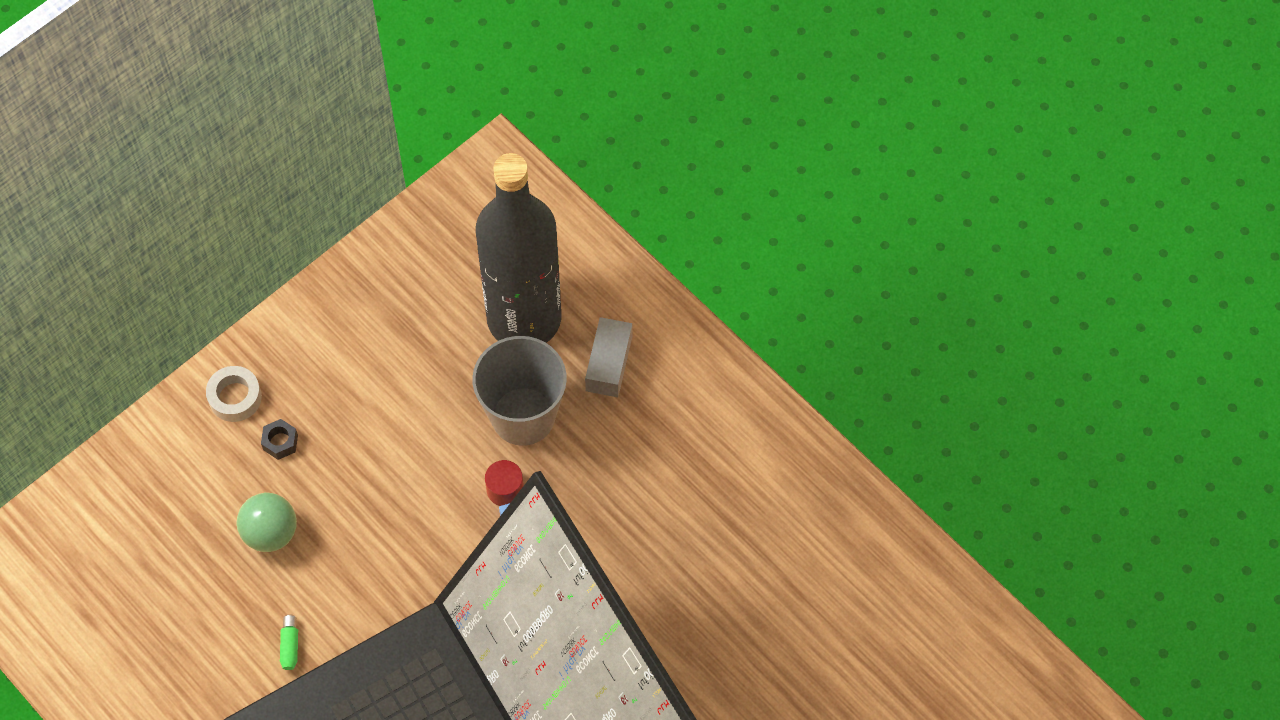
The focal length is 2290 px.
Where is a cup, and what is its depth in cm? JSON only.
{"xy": [520, 388], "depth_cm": 227.7}
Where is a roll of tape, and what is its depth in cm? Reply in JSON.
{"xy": [228, 379], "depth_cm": 227.2}
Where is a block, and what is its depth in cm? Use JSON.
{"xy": [608, 357], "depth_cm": 226.3}
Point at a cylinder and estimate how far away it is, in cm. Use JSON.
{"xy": [503, 482], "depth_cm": 220.5}
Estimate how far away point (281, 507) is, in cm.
217.3
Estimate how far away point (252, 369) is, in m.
2.289
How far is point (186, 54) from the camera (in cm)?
234.1
